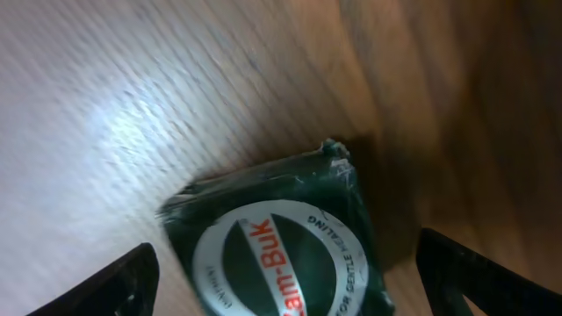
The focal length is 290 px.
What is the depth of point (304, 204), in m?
0.082
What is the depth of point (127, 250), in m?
0.119
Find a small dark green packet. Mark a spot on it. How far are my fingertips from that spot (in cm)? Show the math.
Where the fingertips would meet: at (277, 261), depth ≈ 9.5 cm
Small dark green packet: at (268, 227), depth ≈ 8.4 cm
Forward = object depth - fingertip depth = 8.4 - 9.5 = -1.1 cm
Right of the fingertips ≈ -0.3 cm
Down from the fingertips ≈ -1.4 cm
Straight-line distance = sqrt(forward^2 + right^2 + down^2) = sqrt((-1.1)^2 + (-0.3)^2 + (-1.4)^2) = 1.8 cm
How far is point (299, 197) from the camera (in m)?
0.081
